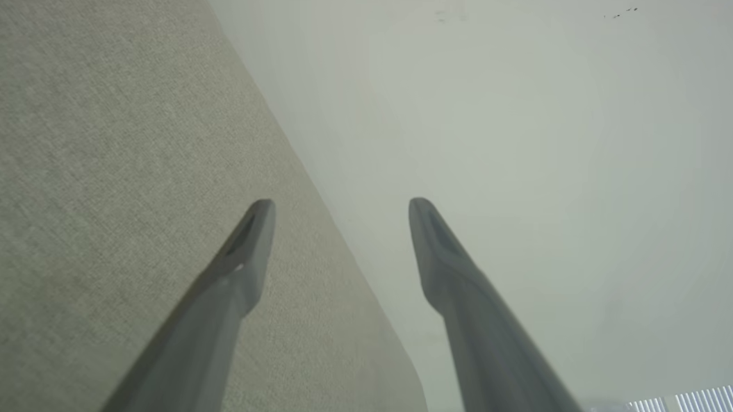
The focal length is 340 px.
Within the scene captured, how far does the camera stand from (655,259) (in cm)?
76.9

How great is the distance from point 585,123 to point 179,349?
70.6cm

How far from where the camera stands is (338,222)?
732mm

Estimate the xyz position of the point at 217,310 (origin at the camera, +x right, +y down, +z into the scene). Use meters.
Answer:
(-0.031, 0.022, 0.070)

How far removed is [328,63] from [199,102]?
324mm

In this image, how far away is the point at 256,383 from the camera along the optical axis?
0.809ft

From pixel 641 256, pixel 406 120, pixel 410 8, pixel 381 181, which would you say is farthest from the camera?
pixel 641 256

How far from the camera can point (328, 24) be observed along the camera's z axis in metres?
0.515

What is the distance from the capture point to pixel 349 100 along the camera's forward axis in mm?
583

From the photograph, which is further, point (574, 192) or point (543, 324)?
point (543, 324)

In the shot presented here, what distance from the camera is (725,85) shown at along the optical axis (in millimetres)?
554

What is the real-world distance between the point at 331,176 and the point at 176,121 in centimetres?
43.5

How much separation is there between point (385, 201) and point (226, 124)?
0.436 m

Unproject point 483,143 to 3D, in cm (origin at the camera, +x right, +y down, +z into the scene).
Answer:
(21.3, -11.5, 62.6)

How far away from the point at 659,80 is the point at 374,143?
494 mm

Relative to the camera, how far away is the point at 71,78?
0.562 feet

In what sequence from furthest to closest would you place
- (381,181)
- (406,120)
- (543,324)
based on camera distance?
(543,324) > (381,181) > (406,120)

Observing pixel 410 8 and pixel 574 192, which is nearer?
pixel 410 8

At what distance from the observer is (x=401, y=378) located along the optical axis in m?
0.583

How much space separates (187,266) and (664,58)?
737mm

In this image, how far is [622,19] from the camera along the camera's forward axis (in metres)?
0.505

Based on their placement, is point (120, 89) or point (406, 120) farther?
point (406, 120)

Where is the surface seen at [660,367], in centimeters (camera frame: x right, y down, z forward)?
(80.9, 44.7, 94.5)
